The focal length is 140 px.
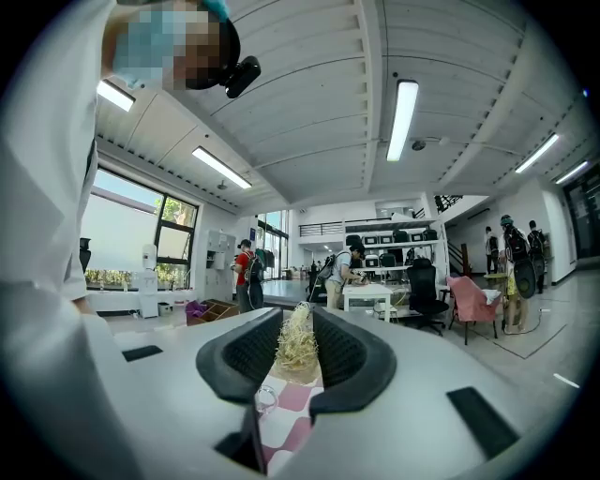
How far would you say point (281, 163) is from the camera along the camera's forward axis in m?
2.428

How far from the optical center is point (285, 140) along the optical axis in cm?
189.1

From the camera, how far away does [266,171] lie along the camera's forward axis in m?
2.611

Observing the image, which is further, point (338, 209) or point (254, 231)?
point (338, 209)

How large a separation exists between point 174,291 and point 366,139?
4566 millimetres

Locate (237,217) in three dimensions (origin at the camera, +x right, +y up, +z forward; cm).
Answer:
(-198.4, 65.5, 440.3)

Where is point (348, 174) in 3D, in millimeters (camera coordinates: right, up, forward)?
(1030, 1308, 2705)

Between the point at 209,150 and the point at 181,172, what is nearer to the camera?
the point at 209,150

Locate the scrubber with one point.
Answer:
(297, 343)

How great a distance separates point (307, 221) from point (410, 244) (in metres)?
3.854

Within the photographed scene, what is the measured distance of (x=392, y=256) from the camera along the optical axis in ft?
7.410

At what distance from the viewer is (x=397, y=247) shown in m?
2.331

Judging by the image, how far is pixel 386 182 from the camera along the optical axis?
277.8 cm

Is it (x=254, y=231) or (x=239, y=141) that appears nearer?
(x=239, y=141)

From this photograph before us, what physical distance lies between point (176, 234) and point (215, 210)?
121.8 cm

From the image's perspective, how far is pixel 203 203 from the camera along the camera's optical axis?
3281 millimetres

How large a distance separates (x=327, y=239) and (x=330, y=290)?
11.732 feet

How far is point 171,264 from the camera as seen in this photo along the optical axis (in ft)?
9.020
